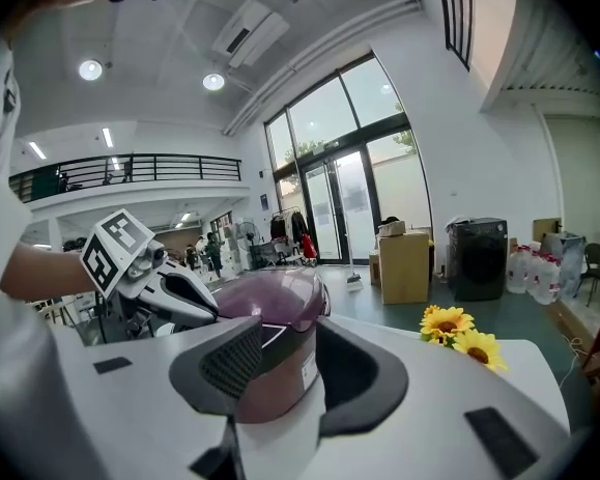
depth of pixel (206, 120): 3.79 m
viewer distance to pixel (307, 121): 3.39 m
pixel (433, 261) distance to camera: 2.15 m
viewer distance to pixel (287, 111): 3.61 m
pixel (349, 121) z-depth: 2.76 m
